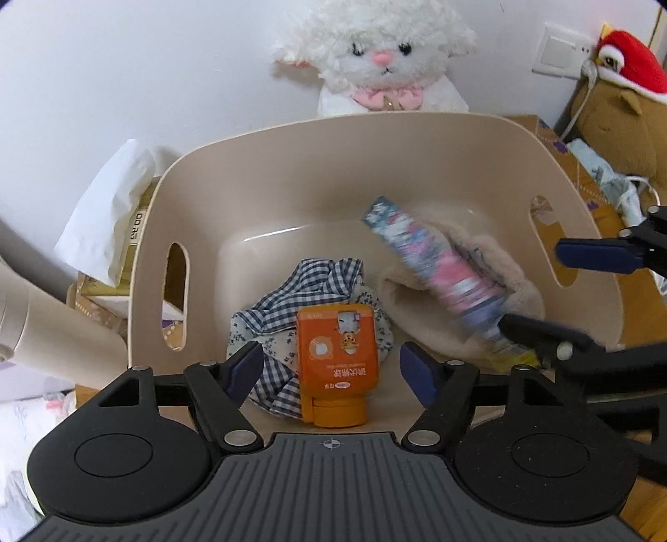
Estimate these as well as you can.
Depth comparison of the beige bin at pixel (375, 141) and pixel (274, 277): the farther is pixel (274, 277).
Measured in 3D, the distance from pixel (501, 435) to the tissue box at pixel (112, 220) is 25.1 cm.
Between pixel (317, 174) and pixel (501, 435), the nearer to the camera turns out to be pixel (501, 435).
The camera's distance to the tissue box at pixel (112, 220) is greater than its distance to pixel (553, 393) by 11.7 cm.
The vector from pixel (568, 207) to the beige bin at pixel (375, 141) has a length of 16.0 cm.
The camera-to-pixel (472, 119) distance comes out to 18.8 cm.
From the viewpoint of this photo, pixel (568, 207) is 18.8 cm away.
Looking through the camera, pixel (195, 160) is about 19.4 cm away.
